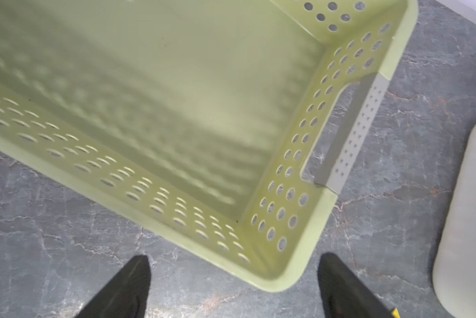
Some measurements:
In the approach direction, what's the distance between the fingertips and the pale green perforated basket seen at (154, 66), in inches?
Around 5.6 inches forward.
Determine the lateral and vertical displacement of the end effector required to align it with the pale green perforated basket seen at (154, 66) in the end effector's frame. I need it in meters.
You'd move 0.062 meters to the left and 0.052 meters up.
